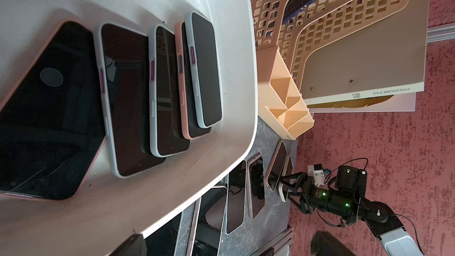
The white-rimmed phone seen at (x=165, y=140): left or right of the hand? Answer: The white-rimmed phone seen at (x=165, y=140)? left.
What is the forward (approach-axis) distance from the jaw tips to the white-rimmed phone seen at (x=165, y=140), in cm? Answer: About 14.4 centimetres, forward only.
